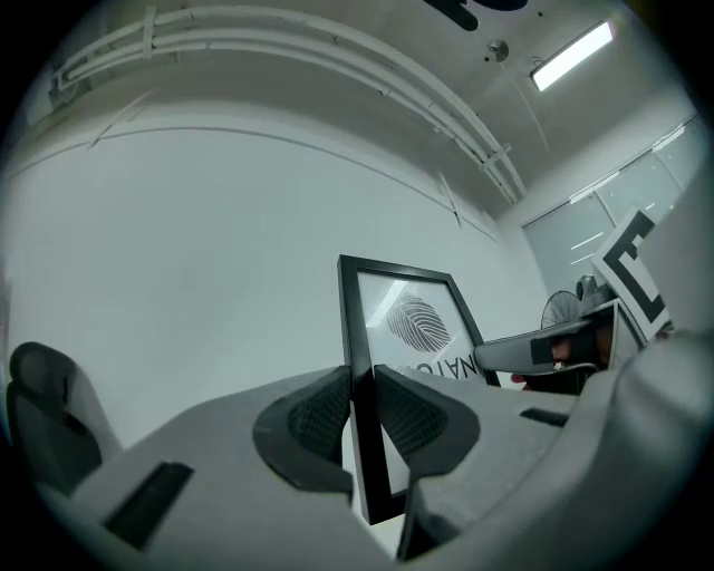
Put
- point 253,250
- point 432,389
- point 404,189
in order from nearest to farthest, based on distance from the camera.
point 432,389
point 253,250
point 404,189

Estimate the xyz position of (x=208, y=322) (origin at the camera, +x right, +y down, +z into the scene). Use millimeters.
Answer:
(-379, 100, 338)

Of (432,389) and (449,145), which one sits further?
(449,145)

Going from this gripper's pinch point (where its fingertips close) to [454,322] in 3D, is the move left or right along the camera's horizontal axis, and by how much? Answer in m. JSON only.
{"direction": "right", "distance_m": 0.093}

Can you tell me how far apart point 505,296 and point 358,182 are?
1.510 meters

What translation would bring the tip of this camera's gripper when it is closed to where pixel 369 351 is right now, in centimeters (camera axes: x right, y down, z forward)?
(0.1, 0.0, 1.4)

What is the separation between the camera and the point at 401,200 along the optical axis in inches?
34.23

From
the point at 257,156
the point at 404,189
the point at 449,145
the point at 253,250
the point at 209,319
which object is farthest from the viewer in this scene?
the point at 449,145

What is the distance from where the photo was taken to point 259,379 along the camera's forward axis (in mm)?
355

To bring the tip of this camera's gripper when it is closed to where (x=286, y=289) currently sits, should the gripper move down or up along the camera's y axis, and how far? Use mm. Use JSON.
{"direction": "up", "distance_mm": 36}

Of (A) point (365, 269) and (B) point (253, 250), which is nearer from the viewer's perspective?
(A) point (365, 269)

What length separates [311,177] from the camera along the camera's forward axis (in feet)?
2.070

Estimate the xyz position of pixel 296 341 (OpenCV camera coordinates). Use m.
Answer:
(-0.168, 0.159, 0.429)

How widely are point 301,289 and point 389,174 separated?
35.03 inches

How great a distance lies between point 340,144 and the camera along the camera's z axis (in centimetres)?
81.3

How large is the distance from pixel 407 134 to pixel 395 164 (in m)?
0.771

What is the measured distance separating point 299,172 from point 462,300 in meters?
0.748

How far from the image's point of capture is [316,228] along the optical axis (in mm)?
566

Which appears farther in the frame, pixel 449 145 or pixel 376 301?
pixel 449 145

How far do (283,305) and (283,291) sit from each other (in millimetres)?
39

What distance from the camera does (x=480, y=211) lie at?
1596mm

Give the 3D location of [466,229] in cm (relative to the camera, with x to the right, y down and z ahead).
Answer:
(88.5, -44.2, 119.6)

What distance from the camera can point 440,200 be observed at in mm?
1117

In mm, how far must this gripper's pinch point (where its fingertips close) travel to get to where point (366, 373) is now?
11

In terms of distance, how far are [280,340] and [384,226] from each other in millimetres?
606

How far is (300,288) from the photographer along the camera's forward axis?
1.574 ft

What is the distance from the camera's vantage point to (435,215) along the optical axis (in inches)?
39.43
